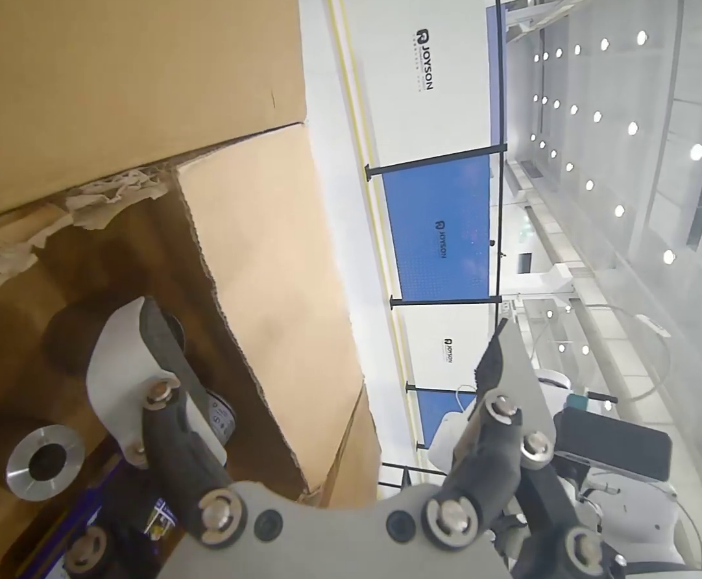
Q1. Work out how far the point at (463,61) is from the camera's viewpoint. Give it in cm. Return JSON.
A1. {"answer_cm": 224.8}

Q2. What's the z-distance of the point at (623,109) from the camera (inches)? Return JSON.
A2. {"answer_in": 187.7}

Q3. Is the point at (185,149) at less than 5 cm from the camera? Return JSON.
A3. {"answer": false}

